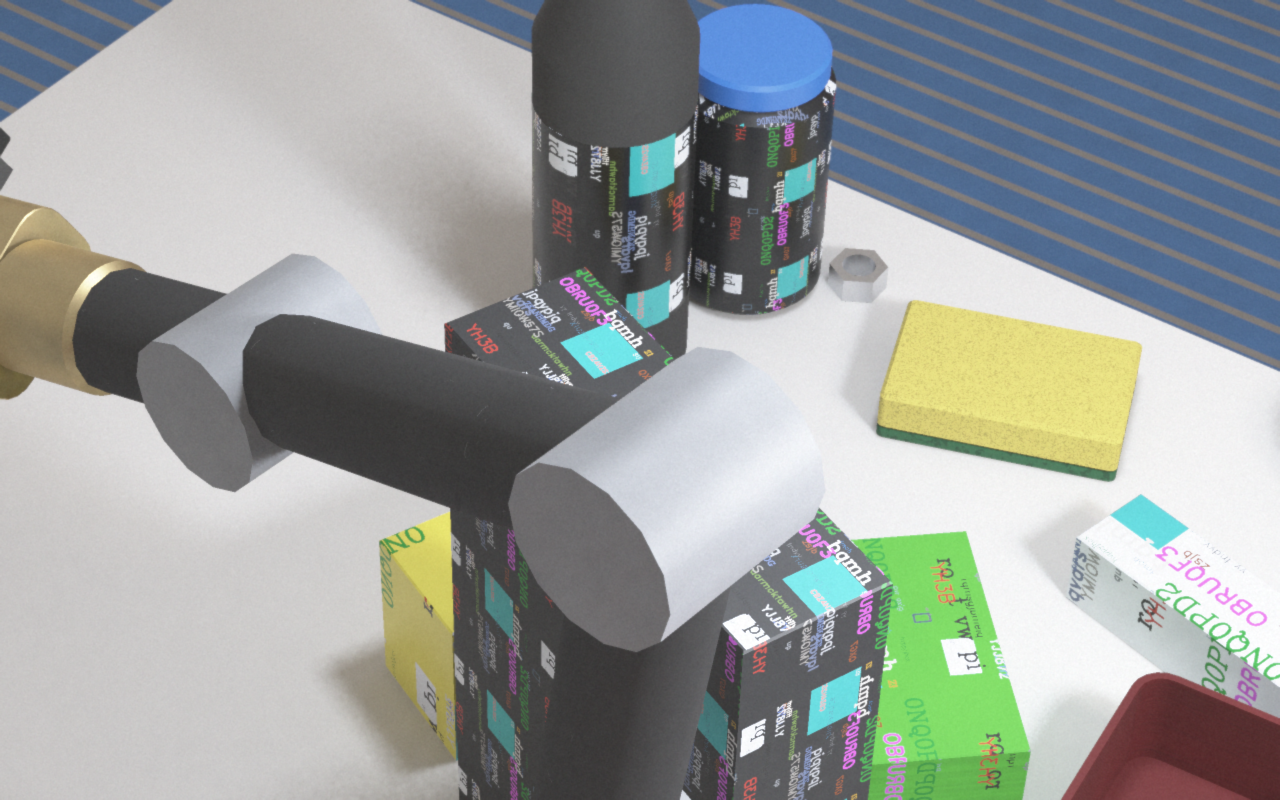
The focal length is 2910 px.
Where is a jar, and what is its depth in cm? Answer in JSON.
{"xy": [760, 158], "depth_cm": 137.6}
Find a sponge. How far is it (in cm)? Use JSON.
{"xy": [1009, 390], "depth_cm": 137.3}
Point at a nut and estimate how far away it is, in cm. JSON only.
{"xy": [862, 283], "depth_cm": 145.0}
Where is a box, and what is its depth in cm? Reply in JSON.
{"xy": [942, 680], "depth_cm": 117.5}
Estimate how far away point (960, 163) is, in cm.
261.4
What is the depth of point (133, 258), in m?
1.47
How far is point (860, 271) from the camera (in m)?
1.47
